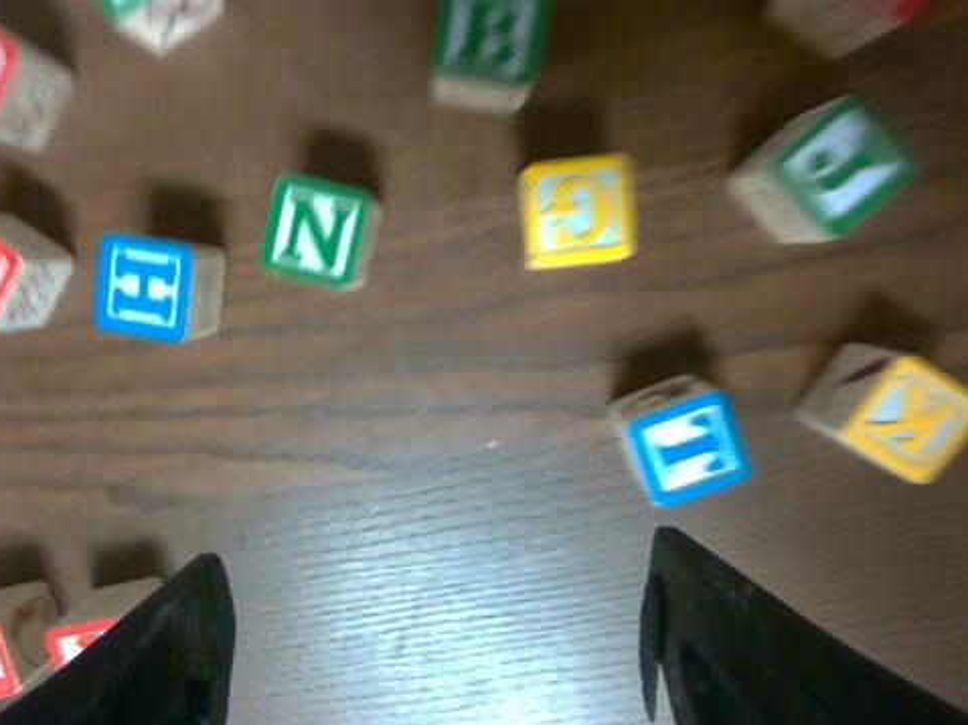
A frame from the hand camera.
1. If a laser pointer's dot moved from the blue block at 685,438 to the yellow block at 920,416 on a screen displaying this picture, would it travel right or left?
Right
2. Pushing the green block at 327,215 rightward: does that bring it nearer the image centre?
Yes
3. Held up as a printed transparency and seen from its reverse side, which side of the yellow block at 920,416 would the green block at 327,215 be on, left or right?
Right
